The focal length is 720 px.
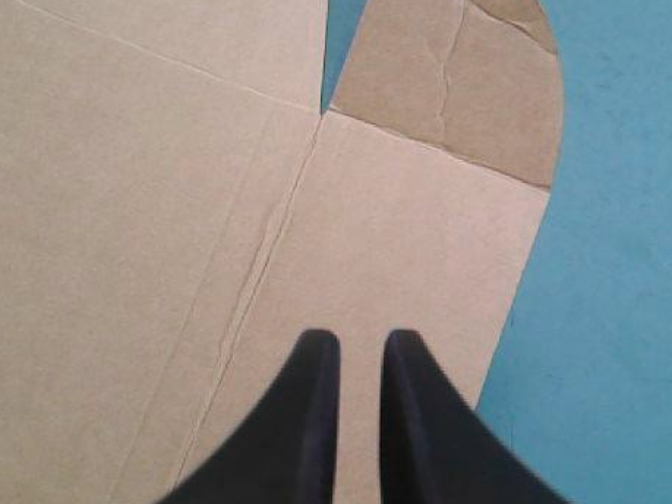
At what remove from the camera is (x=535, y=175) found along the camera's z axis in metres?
0.294

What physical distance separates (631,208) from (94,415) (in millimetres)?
230

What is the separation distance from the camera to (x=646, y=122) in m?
0.292

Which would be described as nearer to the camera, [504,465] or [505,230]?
[504,465]

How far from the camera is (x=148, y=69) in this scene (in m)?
0.309

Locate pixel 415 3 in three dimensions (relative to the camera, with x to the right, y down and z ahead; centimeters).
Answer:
(3.4, -10.7, 30.3)

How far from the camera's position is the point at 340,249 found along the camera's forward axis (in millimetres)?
298

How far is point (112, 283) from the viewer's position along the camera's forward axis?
0.993ft

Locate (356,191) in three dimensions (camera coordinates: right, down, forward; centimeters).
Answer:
(0.9, -2.5, 29.9)

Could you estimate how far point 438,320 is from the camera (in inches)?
11.51

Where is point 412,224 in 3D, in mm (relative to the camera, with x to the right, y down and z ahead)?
(31, -11, 296)

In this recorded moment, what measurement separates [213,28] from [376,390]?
16.7cm

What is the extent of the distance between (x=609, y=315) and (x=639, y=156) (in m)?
0.066

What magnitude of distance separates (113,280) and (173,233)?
0.031 m

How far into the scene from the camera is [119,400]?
0.299 m

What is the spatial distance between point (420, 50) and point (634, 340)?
0.477ft

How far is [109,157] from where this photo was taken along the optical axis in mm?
307

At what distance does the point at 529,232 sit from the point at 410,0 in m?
0.111

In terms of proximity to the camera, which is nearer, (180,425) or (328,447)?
(328,447)

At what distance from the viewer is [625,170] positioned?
0.291m
